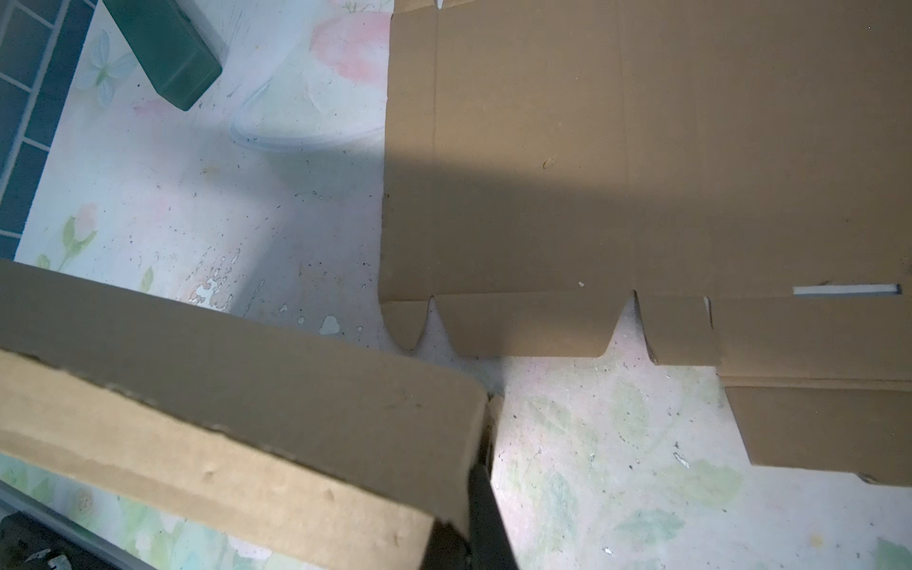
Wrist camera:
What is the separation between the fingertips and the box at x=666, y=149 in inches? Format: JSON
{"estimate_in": 10.8}
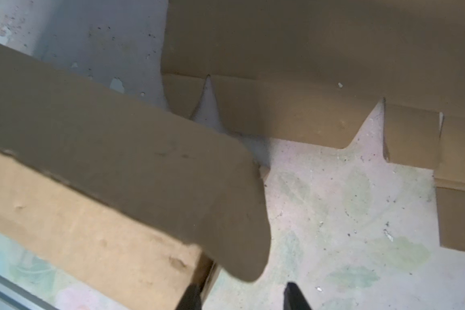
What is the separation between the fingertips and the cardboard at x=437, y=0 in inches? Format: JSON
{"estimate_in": 10.6}
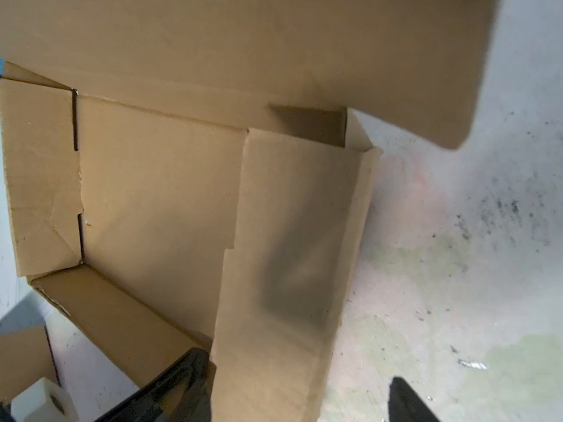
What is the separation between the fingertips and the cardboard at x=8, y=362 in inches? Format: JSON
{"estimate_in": 15.1}
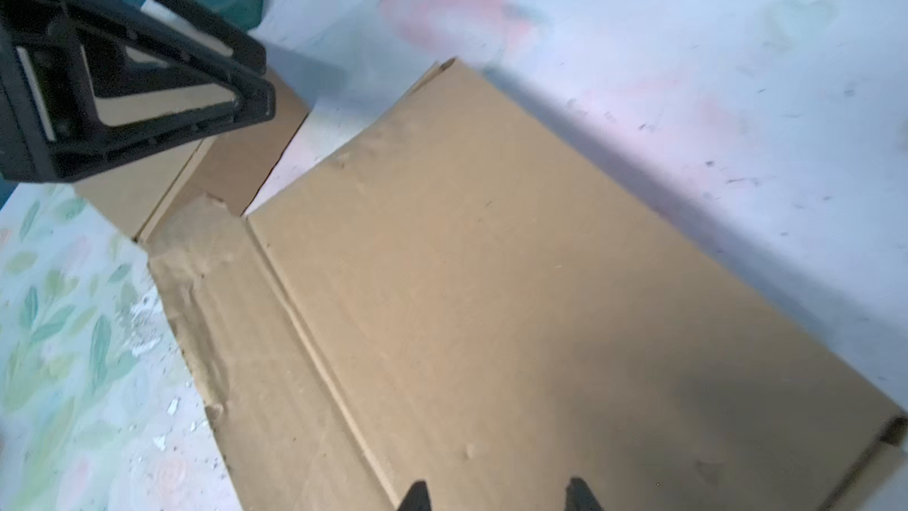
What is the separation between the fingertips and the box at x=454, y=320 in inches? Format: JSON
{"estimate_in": 3.6}
